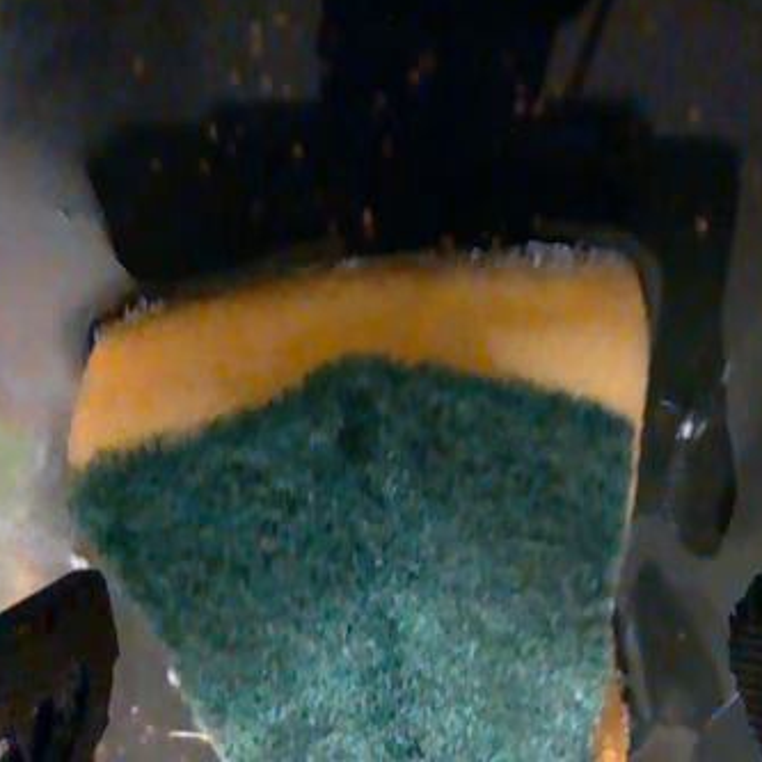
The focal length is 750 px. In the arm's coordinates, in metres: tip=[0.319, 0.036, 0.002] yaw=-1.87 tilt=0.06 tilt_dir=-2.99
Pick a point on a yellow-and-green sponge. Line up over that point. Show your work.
Yellow-and-green sponge: at (371, 509)
Spot straight below the gripper: (418, 614)
Gap right in the picture ≈ -0.004 m
Gap up in the picture ≈ 0.024 m
Picture right, in the arm's axes = (cos(yaw), sin(yaw)) = (cos(-1.87), sin(-1.87)) = (-0.295, -0.956)
Picture up, in the arm's axes = (-sin(yaw), cos(yaw)) = (0.956, -0.295)
Move = gap right · picture right + gap up · picture up = -0.004 · (-0.295, -0.956) + 0.024 · (0.956, -0.295) = (0.024, -0.003) m
New position = tip + move = (0.319, 0.036) + (0.024, -0.003) = (0.343, 0.033) m
Distance to move = √(0.024² + (-0.003)²) = 0.024 m
Already lined up (within 0.02 m)? 0.024 ≥ 0.02, so no
